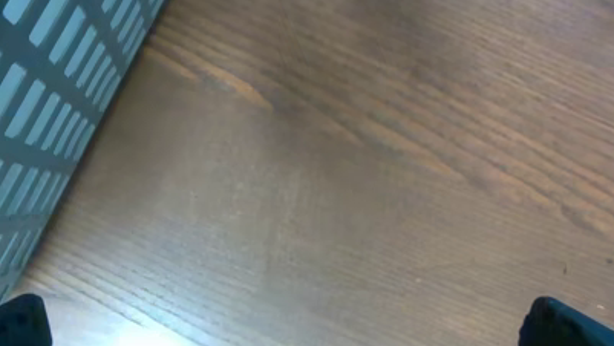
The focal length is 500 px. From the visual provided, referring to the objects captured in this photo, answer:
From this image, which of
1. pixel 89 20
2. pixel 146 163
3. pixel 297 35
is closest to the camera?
pixel 89 20

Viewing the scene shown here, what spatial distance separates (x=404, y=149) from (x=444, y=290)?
110 mm

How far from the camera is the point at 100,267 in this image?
35.3 centimetres

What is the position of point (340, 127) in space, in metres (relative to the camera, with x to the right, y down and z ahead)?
(0.026, -0.035, 0.388)

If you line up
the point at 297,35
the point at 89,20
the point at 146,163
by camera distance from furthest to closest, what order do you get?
the point at 297,35 > the point at 146,163 > the point at 89,20

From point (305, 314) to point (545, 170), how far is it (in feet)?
0.729

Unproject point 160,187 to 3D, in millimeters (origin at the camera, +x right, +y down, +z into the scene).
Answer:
(-109, 11, 364)

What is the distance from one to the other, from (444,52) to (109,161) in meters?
0.277

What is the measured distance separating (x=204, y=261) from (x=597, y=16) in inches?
15.19

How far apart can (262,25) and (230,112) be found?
0.076 metres

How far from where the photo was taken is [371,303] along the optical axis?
14.81 inches

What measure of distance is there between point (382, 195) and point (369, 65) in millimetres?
104

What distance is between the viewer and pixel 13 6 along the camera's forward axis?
156 mm

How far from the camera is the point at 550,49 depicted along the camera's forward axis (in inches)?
16.51

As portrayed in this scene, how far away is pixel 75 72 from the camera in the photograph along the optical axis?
0.776ft

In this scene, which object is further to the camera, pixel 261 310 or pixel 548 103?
pixel 548 103

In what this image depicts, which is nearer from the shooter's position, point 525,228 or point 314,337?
point 314,337

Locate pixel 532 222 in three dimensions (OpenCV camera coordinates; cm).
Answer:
(17.6, 3.9, 39.9)

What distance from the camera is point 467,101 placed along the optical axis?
40.4 cm

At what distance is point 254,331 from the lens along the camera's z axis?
36.3cm

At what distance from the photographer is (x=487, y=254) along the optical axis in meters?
0.392

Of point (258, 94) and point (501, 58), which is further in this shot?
point (501, 58)

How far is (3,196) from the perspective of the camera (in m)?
0.224
